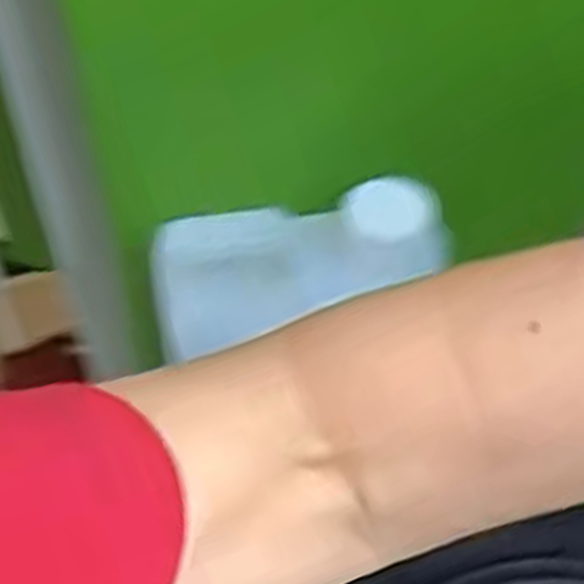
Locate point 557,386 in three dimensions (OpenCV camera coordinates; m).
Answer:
(0.065, 0.023, 0.257)

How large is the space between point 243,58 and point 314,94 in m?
0.06

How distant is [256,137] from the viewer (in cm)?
78.4

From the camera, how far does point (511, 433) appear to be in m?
0.26

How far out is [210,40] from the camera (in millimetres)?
680

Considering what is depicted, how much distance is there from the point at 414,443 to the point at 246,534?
0.159 feet

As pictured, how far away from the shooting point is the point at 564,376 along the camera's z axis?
256 millimetres

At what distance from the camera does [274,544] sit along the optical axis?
272 millimetres

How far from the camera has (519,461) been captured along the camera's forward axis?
269mm

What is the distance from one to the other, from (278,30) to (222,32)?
0.03 metres

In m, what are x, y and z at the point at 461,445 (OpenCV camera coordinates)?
(0.043, 0.039, 0.267)

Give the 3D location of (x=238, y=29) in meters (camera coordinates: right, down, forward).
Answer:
(-0.031, -0.154, 0.672)

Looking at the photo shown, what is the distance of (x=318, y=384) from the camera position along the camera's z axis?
27.5 cm

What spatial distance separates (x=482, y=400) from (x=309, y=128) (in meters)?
0.54

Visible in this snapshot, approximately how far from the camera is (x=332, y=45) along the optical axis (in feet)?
2.31

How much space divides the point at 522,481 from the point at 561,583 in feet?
0.87

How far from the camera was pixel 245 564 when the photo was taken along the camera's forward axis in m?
0.27
